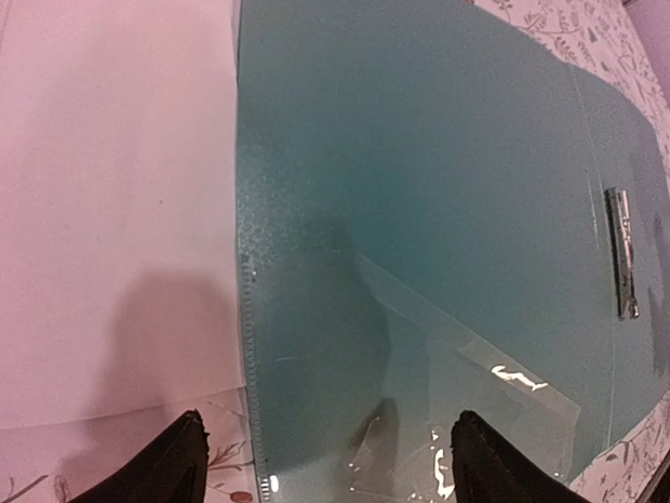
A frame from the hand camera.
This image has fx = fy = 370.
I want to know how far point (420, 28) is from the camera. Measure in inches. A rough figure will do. 7 inches
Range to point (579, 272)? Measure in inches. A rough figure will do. 8 inches
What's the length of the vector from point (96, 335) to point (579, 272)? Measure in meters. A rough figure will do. 0.25 meters
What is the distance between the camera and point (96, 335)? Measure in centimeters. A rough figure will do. 10 centimeters
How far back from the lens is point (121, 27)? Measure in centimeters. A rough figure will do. 10 centimeters
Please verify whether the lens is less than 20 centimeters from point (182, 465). Yes
